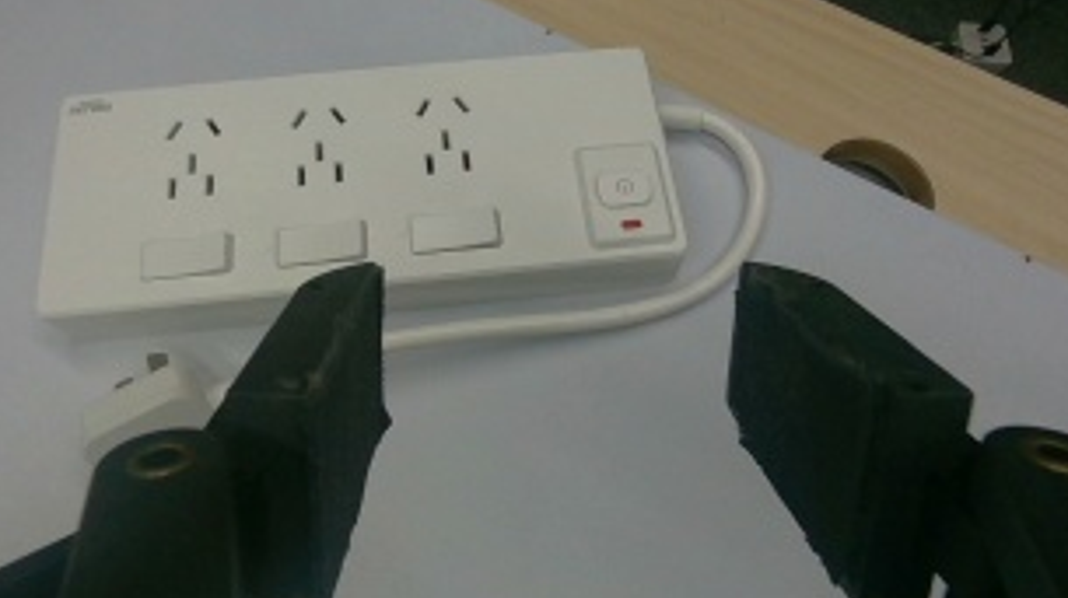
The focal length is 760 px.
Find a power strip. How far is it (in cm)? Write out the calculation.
Pixel: (470, 173)
Edge pixels: (49, 215), (667, 165)
Size in the image = √((667 - 49)² + (215 - 165)²) = 620 px
Physical size ≈ 21.0 cm
Distance from the camera = focal length · physical size / size in the image = 760 · 21.0 / 620 = 25.7 cm
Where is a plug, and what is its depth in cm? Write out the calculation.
Pixel: (159, 400)
Edge pixels: (81, 423), (197, 383)
Size in the image = √((197 - 81)² + (423 - 383)²) = 123 px
Physical size ≈ 3.4 cm
Distance from the camera = focal length · physical size / size in the image = 760 · 3.4 / 123 = 21.0 cm
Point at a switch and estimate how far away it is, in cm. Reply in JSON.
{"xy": [173, 257], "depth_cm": 24.7}
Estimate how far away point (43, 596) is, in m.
0.06
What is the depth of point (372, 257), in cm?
24.9
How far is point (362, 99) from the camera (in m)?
0.27
